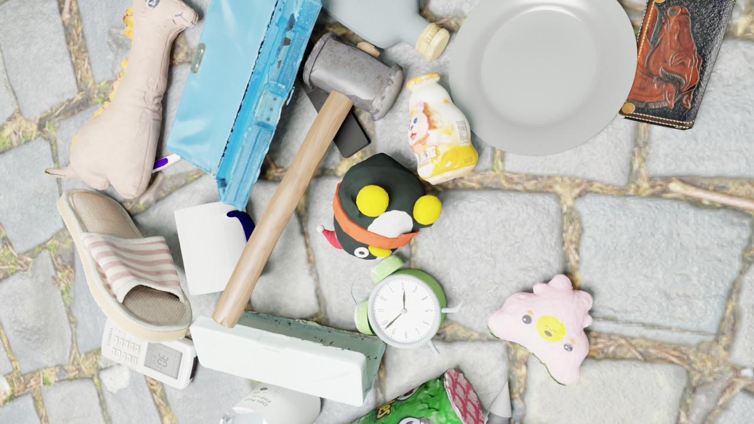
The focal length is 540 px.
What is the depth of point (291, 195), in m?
0.54
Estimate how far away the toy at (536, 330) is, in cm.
53.7
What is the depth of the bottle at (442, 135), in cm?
55.1
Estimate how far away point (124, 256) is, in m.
0.59
